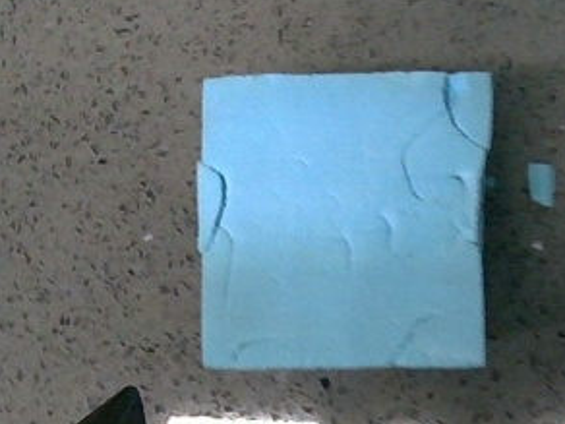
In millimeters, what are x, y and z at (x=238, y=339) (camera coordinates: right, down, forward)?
(-8, 25, 155)

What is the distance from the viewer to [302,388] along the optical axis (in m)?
0.21

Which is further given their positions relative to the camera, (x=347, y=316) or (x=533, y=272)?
(x=533, y=272)

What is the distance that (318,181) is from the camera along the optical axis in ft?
0.50

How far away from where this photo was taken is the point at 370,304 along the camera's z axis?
14.9 centimetres

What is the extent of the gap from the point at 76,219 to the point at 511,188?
0.12 metres

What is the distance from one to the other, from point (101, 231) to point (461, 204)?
0.380 feet

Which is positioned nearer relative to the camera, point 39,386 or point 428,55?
point 428,55

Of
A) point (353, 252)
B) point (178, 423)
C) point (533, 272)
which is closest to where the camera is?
point (353, 252)

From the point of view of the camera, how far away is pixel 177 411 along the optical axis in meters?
0.22

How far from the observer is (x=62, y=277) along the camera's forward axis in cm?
22.7

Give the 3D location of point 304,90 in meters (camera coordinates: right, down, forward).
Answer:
(0.005, -0.024, 0.155)

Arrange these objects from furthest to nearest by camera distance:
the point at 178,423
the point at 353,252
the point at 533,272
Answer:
the point at 178,423
the point at 533,272
the point at 353,252

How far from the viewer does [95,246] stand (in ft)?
0.74

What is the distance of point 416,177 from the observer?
148mm

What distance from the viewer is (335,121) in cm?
15.3

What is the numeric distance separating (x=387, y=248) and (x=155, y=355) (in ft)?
0.31

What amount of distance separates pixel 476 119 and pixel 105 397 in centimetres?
13.5

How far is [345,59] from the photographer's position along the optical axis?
208 millimetres

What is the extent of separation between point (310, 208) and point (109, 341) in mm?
95

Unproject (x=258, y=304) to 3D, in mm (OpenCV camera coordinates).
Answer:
(-5, 18, 155)

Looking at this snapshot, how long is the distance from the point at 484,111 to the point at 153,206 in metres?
0.11

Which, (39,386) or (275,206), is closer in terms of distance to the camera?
(275,206)
